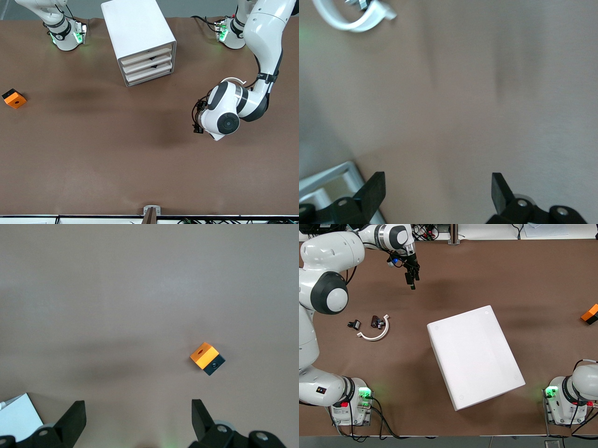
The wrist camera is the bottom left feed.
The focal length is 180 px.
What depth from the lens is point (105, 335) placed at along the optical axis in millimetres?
605

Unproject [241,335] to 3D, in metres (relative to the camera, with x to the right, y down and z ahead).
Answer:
(0.310, -0.003, 0.614)

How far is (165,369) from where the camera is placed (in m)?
0.627

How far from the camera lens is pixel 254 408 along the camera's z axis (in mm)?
657

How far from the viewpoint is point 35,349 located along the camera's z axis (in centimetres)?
60.6

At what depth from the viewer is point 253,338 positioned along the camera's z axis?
2.024ft

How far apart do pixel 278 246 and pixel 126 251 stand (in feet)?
1.587

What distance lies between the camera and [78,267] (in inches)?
22.43

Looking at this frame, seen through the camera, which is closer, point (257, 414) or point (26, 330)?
point (26, 330)

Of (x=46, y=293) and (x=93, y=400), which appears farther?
(x=93, y=400)

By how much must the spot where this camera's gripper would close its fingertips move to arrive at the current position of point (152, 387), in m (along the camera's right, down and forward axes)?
(0.016, 0.119, 0.472)

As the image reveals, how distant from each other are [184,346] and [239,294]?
249 millimetres

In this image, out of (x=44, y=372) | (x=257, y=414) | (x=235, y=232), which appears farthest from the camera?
(x=257, y=414)

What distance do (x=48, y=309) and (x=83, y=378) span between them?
0.850 ft

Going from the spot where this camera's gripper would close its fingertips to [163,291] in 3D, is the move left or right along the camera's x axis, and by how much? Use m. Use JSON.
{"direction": "right", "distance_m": 0.053}

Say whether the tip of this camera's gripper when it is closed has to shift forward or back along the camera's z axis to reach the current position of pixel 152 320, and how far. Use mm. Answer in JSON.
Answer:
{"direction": "forward", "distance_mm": 437}

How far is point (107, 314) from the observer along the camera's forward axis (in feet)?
1.950

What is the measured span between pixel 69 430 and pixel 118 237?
57.5 centimetres

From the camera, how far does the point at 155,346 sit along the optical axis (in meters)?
0.614

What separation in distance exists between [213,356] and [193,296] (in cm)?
20.3

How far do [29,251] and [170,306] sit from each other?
18.71 inches

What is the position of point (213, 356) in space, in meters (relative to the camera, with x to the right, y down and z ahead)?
(0.190, 0.059, 0.547)

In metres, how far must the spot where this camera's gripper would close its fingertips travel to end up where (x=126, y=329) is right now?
0.453

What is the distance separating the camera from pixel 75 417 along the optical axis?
129mm

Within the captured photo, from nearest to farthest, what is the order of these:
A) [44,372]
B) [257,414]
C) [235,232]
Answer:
[235,232] → [44,372] → [257,414]

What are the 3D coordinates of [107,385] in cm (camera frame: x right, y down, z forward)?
(-15.2, 17.0, 63.1)

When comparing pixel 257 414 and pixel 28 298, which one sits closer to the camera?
pixel 28 298
